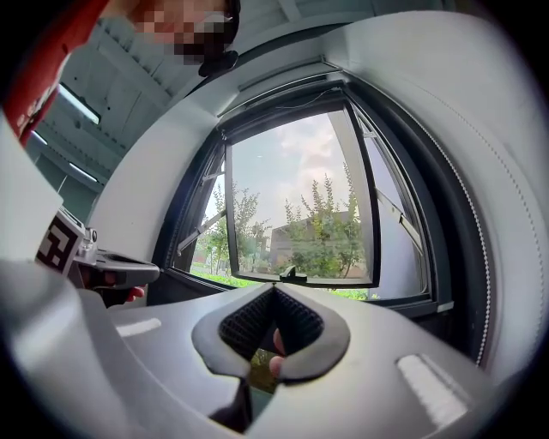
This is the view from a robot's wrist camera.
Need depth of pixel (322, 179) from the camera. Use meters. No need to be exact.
0.51 m
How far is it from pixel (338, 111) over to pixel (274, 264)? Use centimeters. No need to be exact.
78 cm
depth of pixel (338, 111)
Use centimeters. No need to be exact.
46 cm
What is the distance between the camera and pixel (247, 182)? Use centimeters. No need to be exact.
65 cm
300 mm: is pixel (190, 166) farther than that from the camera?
Yes
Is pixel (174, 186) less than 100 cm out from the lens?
Yes
